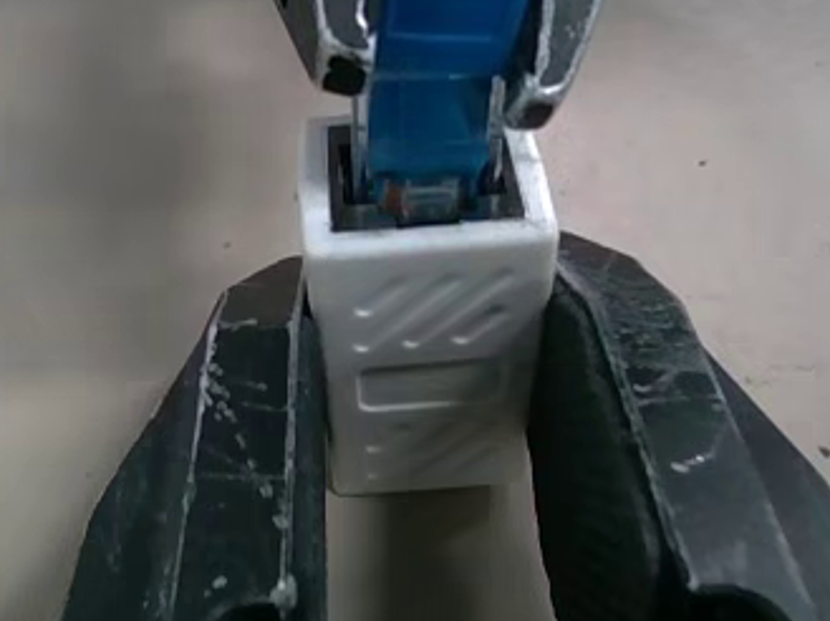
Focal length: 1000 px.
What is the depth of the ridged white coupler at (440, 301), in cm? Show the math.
Actual size ≈ 2.0 cm
Edges: (311, 307), (548, 297)
Size in the image = √((548 - 311)² + (307 - 297)²) = 237 px
Depth = focal length · actual size / size in the image = 1000 · 2.0 / 237 = 8.4 cm
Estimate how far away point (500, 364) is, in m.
0.086
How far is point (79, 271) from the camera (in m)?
0.112
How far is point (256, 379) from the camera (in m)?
0.074
